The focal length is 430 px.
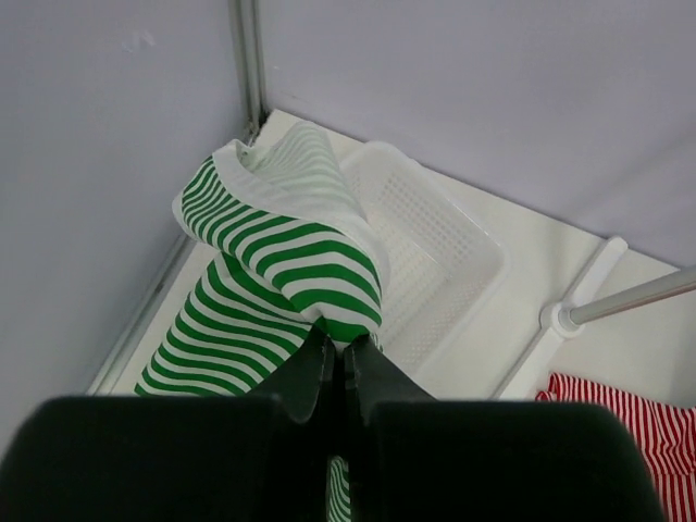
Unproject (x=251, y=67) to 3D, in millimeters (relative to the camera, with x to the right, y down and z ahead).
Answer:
(-146, -294, 629)

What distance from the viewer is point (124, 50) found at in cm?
38.3

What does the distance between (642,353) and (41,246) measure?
0.791 meters

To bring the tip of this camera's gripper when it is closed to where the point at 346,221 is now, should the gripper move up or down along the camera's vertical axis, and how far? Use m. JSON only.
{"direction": "up", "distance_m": 0.035}

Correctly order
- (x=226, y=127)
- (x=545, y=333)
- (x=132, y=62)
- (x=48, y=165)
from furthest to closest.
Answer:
(x=226, y=127) > (x=545, y=333) > (x=132, y=62) > (x=48, y=165)

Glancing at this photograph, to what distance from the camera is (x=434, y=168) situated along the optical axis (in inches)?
28.20

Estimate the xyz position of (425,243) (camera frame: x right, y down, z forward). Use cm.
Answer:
(11.6, -3.3, 64.7)

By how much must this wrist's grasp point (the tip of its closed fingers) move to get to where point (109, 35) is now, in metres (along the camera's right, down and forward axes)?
(-0.203, -0.216, 0.209)

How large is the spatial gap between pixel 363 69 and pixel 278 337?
1.702 ft

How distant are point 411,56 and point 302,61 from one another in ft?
0.544

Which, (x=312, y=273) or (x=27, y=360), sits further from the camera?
(x=27, y=360)

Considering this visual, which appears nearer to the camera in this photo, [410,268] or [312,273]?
[312,273]

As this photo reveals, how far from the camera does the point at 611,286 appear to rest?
0.681 m

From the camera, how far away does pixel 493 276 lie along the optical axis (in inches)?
21.68

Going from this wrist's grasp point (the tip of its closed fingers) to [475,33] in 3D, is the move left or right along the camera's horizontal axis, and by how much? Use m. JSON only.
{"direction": "right", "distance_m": 0.146}

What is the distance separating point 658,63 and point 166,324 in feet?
2.137

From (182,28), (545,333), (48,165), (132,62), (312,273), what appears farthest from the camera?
(545,333)

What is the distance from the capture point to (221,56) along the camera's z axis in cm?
55.9

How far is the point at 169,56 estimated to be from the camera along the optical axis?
450mm

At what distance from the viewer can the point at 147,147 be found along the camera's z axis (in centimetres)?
48.1

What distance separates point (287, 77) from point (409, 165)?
0.792 feet

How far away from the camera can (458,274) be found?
628 millimetres

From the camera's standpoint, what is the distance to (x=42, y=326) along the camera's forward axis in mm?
427

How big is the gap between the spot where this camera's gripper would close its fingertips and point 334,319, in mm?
20

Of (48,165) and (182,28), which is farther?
(182,28)

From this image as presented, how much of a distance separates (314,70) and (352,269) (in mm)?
556

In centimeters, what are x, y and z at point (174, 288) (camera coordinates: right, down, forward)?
(-24.4, 3.3, 59.0)
